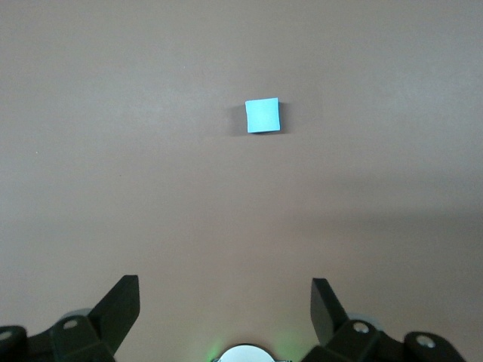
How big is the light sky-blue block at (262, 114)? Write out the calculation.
Physical span: about 5.8 cm
Endpoints: (261, 99), (264, 131)
Span in pixels = sqrt((264 - 261)^2 + (131 - 99)^2) = 32 px
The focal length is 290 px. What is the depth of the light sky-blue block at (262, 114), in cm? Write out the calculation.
Distance = focal length * physical span / span in pixels = 290 * 5.8 / 32 = 52.6 cm
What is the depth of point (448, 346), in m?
0.096
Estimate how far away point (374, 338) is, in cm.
9.9
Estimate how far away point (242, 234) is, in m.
0.643
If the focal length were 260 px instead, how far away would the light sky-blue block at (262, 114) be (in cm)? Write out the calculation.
Distance = focal length * physical span / span in pixels = 260 * 5.8 / 32 = 47.1 cm
